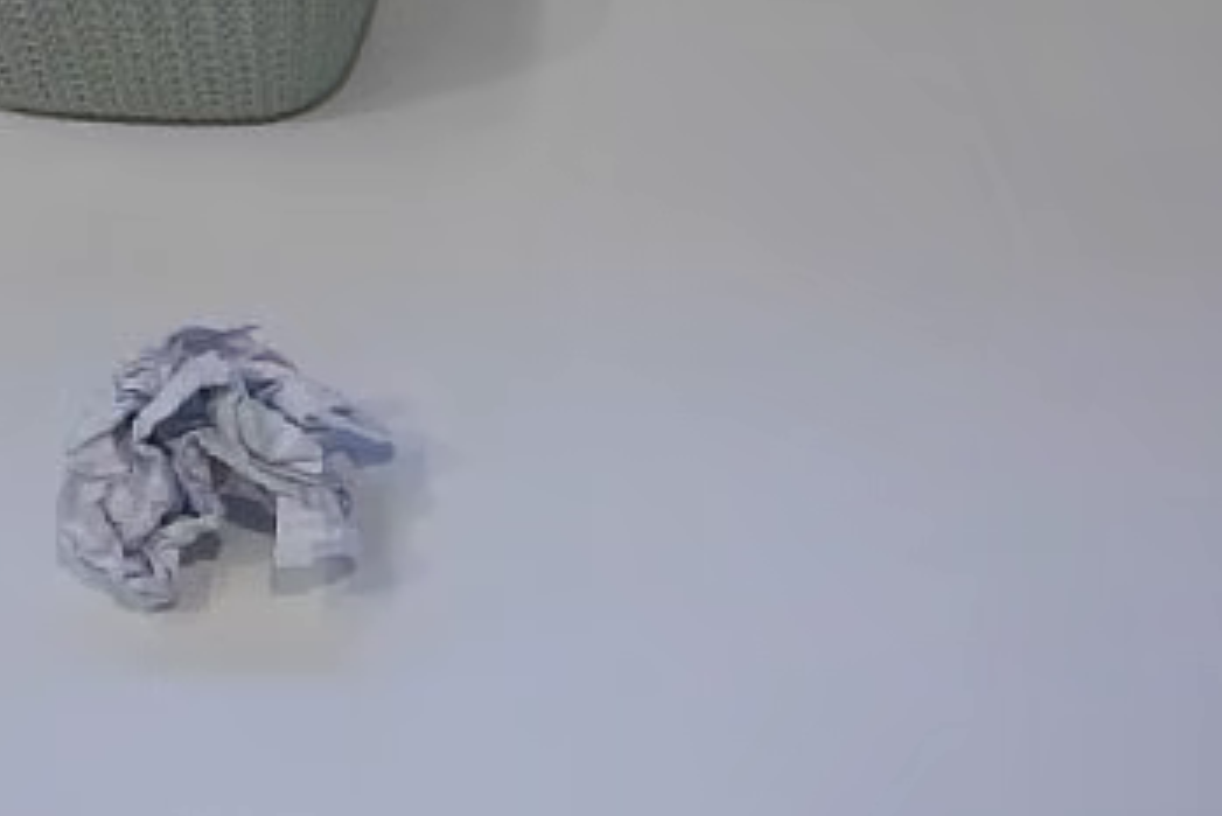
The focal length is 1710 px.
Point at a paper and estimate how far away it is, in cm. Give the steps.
Position in the image: (211, 432)
Endpoints: (143, 607), (300, 371)
Size in the image = √((300 - 143)² + (607 - 371)²) = 283 px
Physical size ≈ 6.7 cm
Depth = focal length · physical size / size in the image = 1710 · 6.7 / 283 = 40.5 cm
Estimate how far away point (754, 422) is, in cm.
45.4
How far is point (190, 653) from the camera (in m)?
0.403
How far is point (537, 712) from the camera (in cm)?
39.5
